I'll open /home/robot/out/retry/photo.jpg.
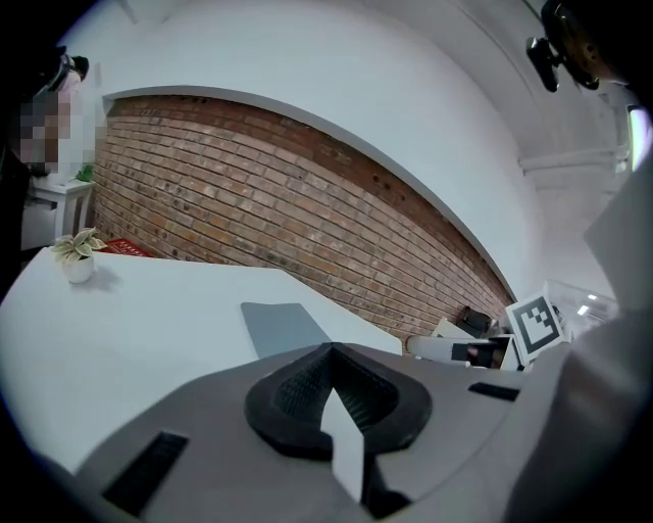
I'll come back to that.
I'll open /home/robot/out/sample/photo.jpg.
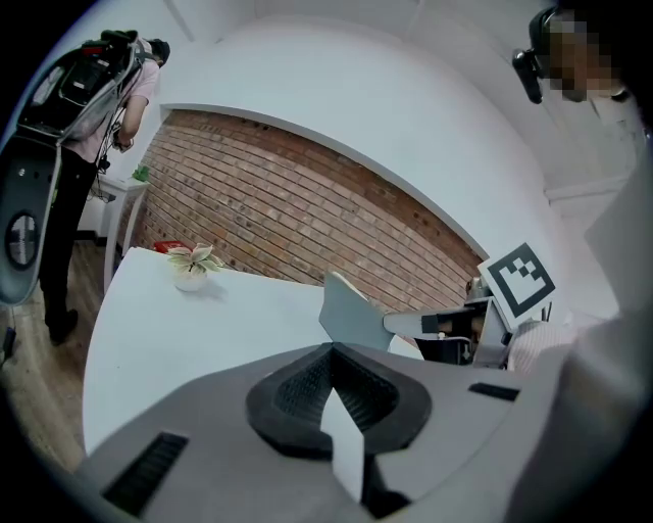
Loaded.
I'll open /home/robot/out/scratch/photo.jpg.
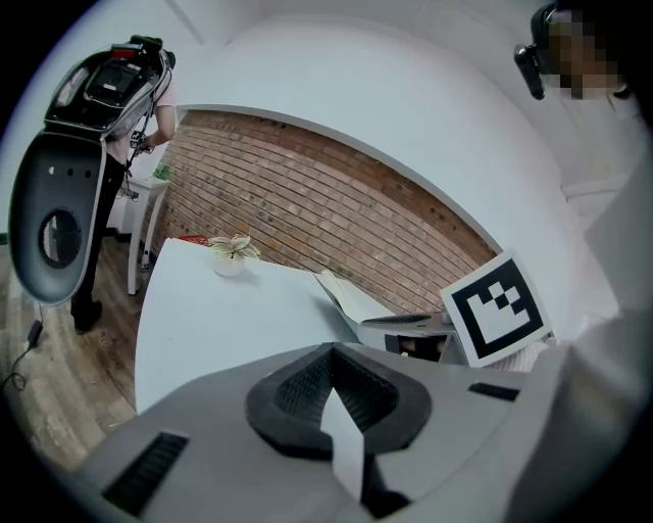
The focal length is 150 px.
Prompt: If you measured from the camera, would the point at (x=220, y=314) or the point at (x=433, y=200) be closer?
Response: point at (x=220, y=314)

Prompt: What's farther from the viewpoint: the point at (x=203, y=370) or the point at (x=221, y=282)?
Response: point at (x=221, y=282)

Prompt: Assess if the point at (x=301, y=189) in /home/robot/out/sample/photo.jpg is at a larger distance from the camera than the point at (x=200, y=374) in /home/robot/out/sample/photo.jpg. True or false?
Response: True

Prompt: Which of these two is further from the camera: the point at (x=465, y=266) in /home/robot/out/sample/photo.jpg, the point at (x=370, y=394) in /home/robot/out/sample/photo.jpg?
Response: point at (x=465, y=266) in /home/robot/out/sample/photo.jpg

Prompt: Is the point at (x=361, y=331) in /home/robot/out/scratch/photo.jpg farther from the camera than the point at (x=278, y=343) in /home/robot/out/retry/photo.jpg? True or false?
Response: False

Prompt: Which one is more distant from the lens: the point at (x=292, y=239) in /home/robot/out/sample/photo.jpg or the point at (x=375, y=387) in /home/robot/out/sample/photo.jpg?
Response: point at (x=292, y=239) in /home/robot/out/sample/photo.jpg

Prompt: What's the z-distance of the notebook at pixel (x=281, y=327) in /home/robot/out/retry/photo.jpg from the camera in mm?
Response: 299

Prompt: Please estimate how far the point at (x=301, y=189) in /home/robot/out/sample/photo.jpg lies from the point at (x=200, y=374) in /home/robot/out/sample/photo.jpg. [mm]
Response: 870

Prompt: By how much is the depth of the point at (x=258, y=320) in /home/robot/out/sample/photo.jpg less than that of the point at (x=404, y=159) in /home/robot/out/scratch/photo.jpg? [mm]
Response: 383

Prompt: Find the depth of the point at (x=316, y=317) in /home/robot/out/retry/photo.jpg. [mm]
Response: 422

